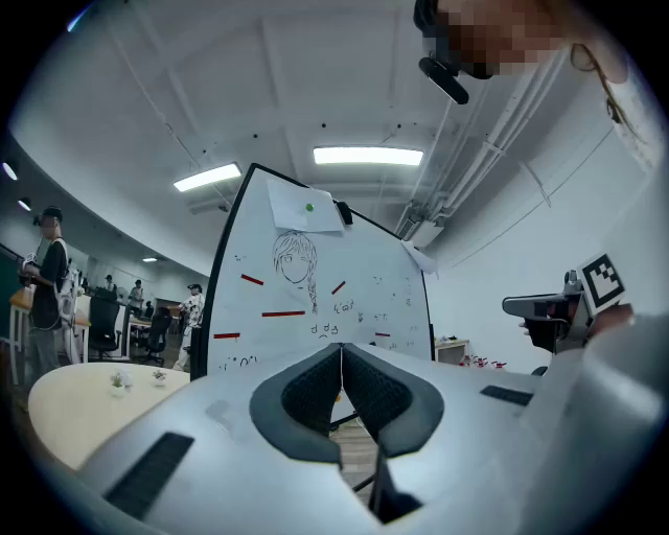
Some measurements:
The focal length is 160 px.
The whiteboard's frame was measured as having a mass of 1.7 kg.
How much distance lies between the spot at (225, 216) and the green round magnet near (309, 206), point to point? Answer in a sentence.
It's about 3621 mm.
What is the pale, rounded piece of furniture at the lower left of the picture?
It is a table with a light-coloured top.
Ranking the marker drawings near (295, 261) and the green round magnet near (309, 206) by distance from the camera, which comes out farther? Answer in a sentence.
The green round magnet is more distant.
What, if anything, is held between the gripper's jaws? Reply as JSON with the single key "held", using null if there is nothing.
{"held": null}
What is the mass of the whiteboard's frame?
The whiteboard's frame has a mass of 1.7 kg.
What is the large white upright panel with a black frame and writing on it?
a whiteboard
